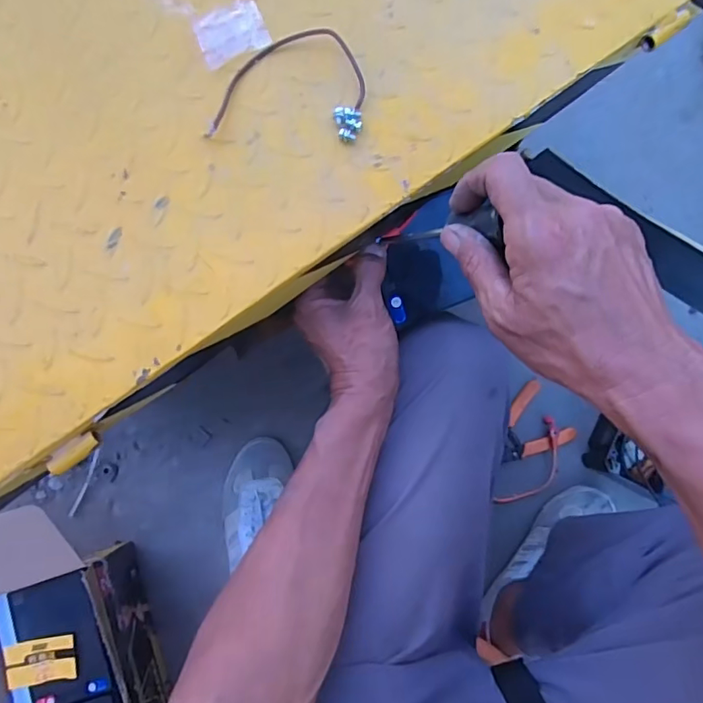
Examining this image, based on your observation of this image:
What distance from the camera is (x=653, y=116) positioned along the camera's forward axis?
0.80 m

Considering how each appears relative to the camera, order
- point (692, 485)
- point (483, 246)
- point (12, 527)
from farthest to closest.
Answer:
point (12, 527)
point (483, 246)
point (692, 485)

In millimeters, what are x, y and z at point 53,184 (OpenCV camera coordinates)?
(-206, -115, 354)

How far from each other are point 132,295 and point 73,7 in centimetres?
21.7

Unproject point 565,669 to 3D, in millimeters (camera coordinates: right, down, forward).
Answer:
(180, 267, 426)

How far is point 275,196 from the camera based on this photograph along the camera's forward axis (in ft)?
1.17

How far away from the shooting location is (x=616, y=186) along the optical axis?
2.580 ft

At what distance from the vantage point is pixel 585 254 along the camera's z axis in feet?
0.81

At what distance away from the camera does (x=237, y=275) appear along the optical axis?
352 millimetres

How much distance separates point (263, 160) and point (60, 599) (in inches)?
23.14

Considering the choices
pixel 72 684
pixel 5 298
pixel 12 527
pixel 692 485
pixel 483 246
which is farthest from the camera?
pixel 12 527

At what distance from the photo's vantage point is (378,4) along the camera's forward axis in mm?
378

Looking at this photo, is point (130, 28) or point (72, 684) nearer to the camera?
point (130, 28)

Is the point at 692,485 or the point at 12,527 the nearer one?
the point at 692,485

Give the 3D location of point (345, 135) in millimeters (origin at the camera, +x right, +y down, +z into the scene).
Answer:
(-4, -151, 359)

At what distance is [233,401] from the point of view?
2.536ft

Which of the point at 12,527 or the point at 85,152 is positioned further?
the point at 12,527

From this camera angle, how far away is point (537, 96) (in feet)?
1.22

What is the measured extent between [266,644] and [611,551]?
1.157ft

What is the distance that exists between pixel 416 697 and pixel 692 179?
82.6 centimetres

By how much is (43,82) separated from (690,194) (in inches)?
34.02

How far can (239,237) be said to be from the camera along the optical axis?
1.157ft

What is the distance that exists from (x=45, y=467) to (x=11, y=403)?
0.05m
